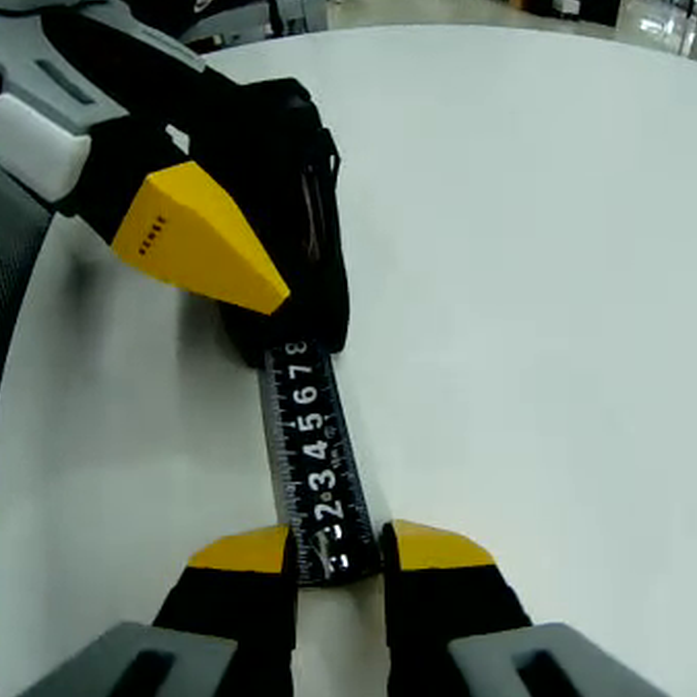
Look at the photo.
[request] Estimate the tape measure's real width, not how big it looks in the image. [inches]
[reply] 1.0
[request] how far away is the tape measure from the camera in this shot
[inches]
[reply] 4.7
